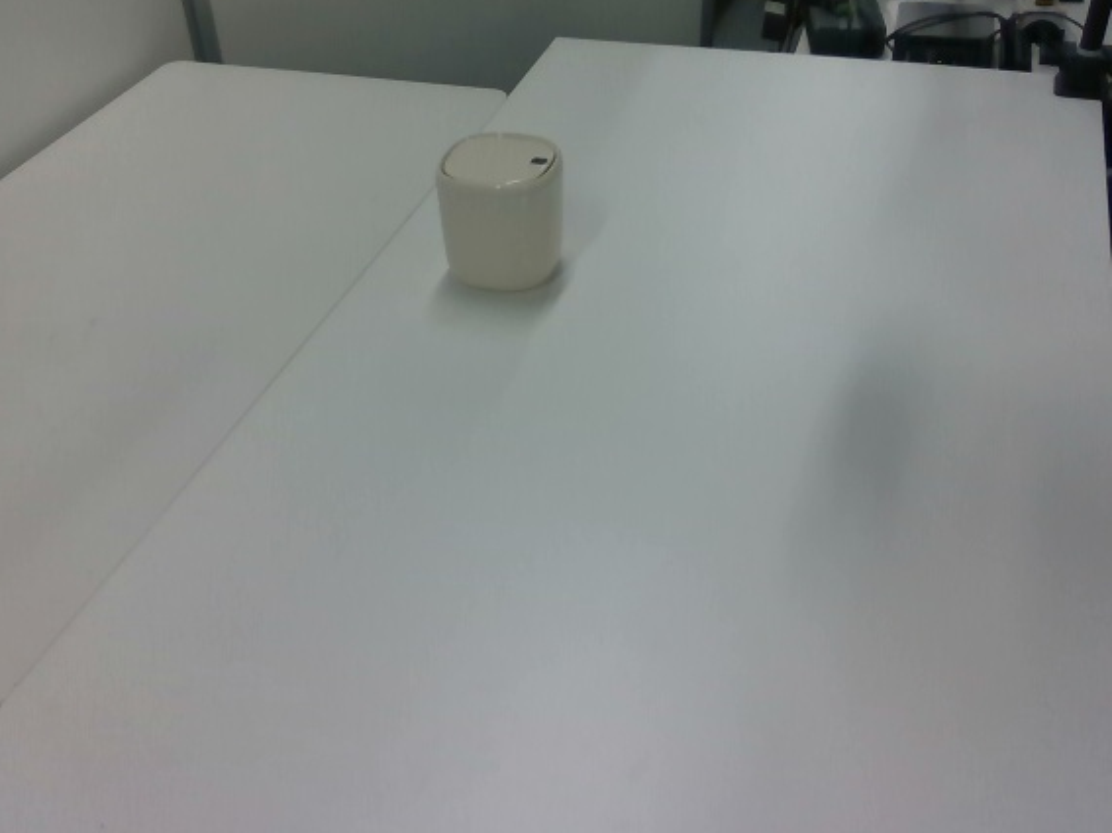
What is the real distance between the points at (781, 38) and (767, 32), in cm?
1.3
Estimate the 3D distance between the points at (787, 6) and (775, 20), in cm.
1.4
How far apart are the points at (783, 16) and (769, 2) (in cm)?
1.6
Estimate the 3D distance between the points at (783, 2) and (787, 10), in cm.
1.2
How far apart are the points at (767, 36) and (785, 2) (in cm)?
3.7
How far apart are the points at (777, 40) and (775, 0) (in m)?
0.037
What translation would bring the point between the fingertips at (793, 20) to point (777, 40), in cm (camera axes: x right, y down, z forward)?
-2.2, 2.7, -3.5
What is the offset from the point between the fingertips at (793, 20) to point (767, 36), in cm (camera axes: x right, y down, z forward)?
-3.0, 2.3, -3.2
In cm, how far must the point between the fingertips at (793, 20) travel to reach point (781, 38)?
5.0
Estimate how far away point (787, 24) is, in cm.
100.4
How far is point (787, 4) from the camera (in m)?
0.994
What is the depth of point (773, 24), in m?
1.005
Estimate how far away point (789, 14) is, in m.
0.998
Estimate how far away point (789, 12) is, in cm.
99.7
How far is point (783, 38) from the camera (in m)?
1.012
